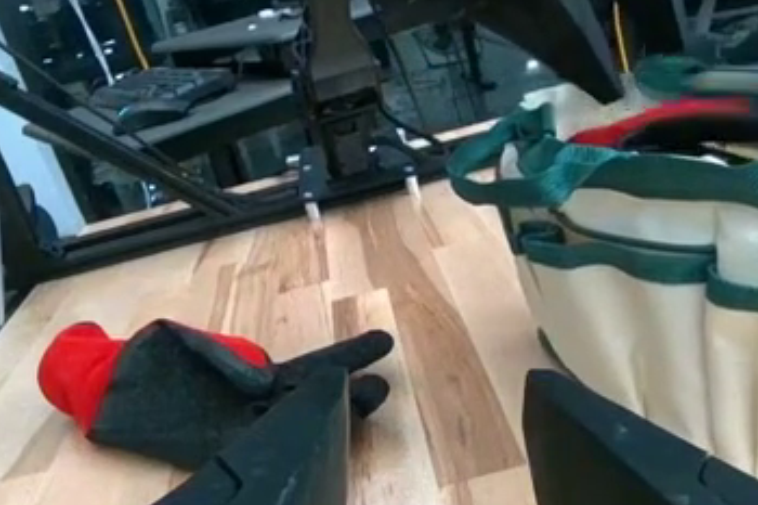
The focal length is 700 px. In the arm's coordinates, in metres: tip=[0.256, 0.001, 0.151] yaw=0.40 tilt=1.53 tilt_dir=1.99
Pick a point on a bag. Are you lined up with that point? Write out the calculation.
Bag: at (711, 272)
Going straight down, the gripper lands: below the image
Error right in the image ≈ 0.091 m
Error up in the image ≈ 0.125 m
Image right, in the arm's axes = (cos(yaw), sin(yaw)) = (cos(0.40), sin(0.40)) = (0.921, 0.389)
Image up, in the arm's axes = (-sin(yaw), cos(yaw)) = (-0.389, 0.921)
Move = error right × image right + error up × image up = 0.091 × (0.921, 0.389) + 0.125 × (-0.389, 0.921) = (0.035, 0.151) m
Goal = tip + move = (0.256, 0.001) + (0.035, 0.151) = (0.291, 0.152) m
Distance to move = √(0.035² + 0.151²) = 0.155 m
Lined up (within 0.02 m)? 0.155 ≥ 0.02, so no
